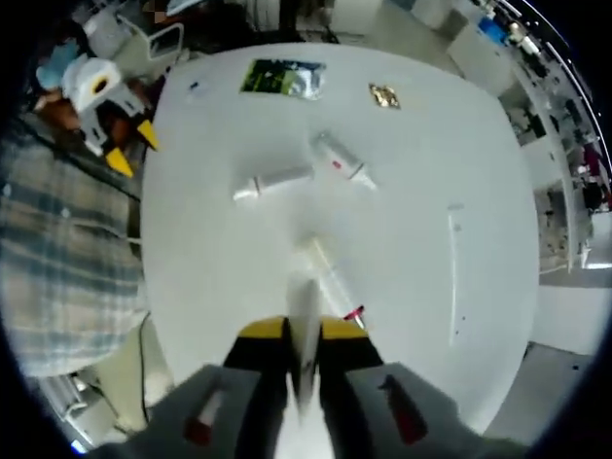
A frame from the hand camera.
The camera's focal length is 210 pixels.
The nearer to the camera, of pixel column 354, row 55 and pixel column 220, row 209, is pixel column 220, row 209.
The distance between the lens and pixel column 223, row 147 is 297 mm.
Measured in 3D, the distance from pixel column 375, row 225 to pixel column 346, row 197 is 62 mm.
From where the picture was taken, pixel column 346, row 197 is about 307 mm away.
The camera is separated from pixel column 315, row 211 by 300 mm.
